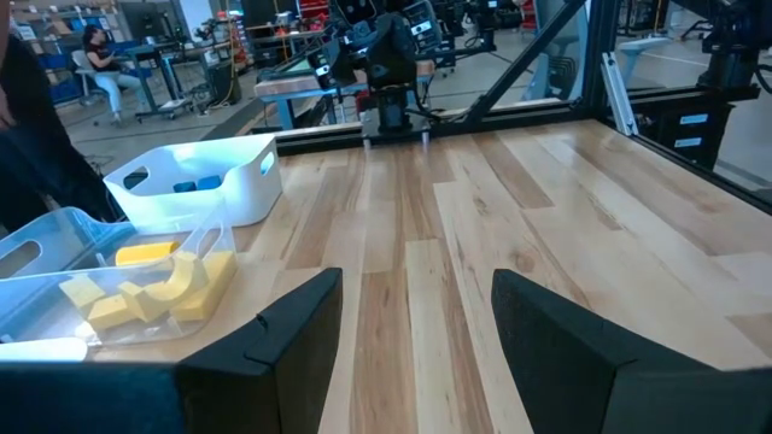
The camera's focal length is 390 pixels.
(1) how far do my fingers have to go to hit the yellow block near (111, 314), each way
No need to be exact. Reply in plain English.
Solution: The move is 25 centimeters to the left, 13 centimeters down and 18 centimeters forward.
